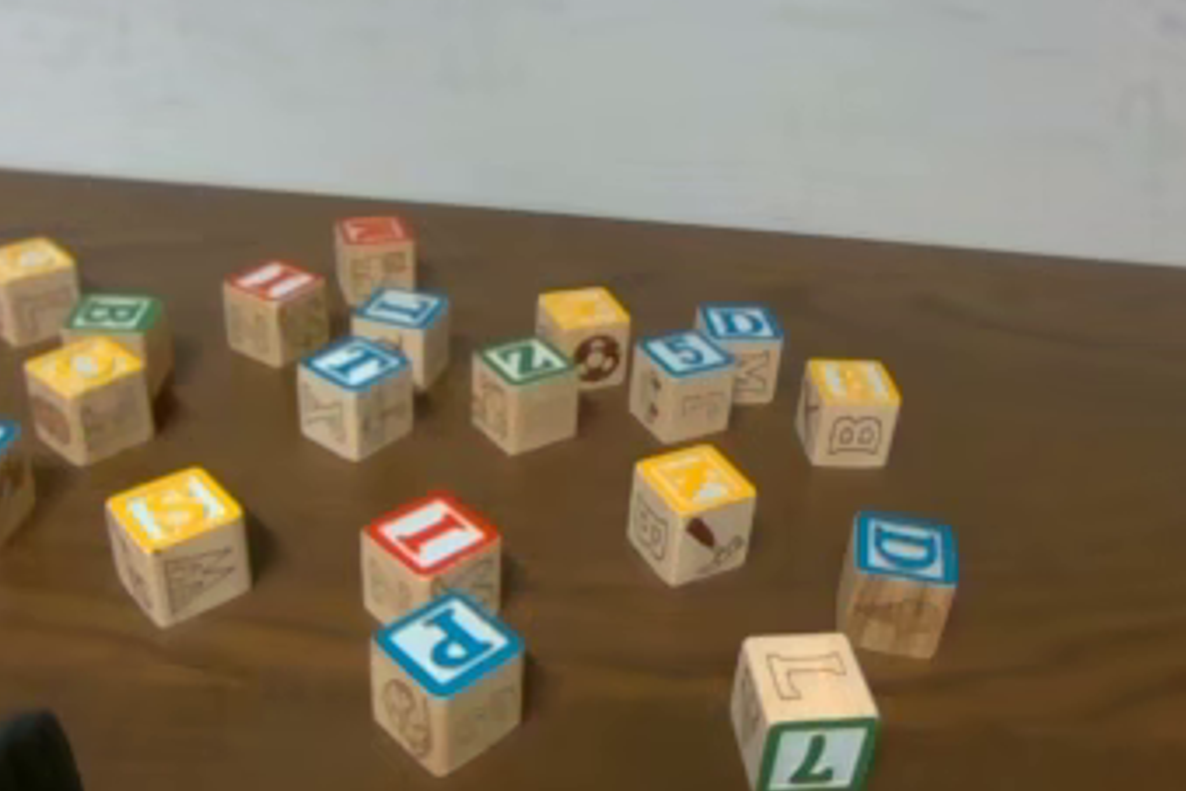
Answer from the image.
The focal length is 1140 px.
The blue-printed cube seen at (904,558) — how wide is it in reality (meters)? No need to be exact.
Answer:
Maybe 0.03 meters.
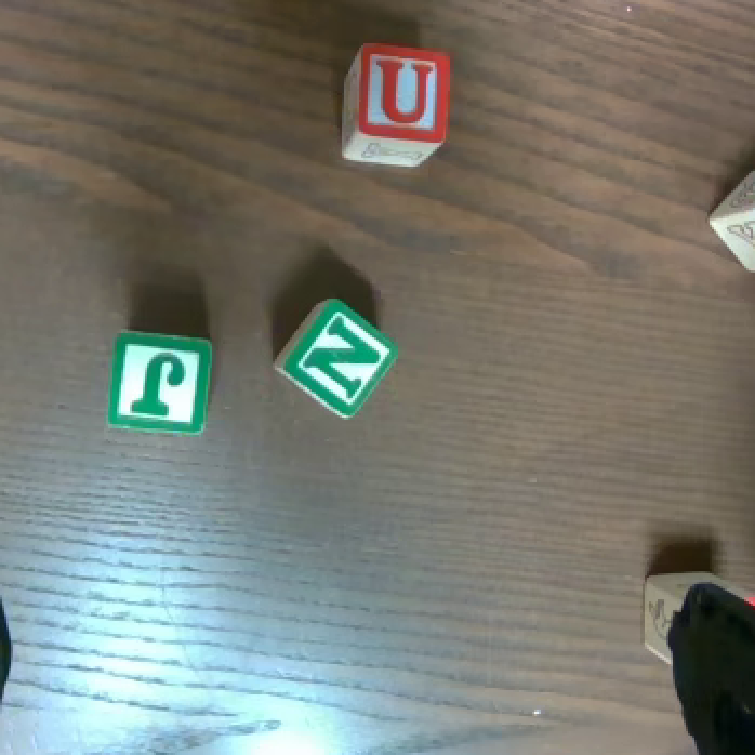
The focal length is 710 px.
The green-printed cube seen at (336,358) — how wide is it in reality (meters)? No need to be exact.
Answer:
Maybe 0.03 meters.
